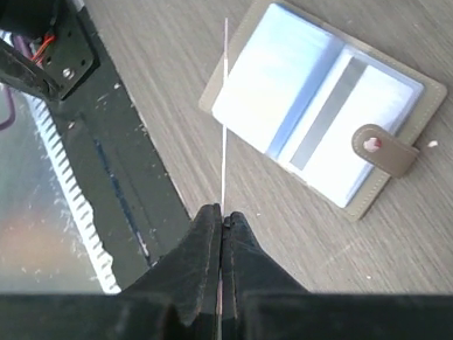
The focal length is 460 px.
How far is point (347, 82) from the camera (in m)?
0.31
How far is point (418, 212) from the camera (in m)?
0.29
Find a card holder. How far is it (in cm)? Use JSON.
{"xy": [381, 151], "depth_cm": 27.0}
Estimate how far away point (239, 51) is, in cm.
35.9
